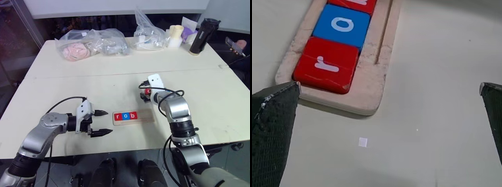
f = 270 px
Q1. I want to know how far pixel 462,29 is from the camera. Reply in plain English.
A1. Roughly 8.3 in.

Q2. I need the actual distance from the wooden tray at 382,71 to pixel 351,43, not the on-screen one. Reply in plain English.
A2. About 1.1 in apart.

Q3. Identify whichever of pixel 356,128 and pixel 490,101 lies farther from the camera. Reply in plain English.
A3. Pixel 356,128 is further.

